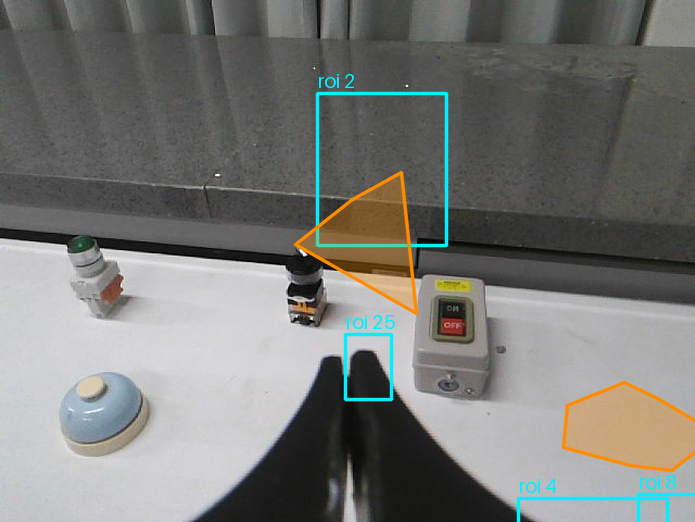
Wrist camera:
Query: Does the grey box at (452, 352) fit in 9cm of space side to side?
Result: yes
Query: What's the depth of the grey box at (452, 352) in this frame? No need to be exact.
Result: 40cm.
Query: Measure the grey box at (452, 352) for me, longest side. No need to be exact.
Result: Around 10cm, longest side.
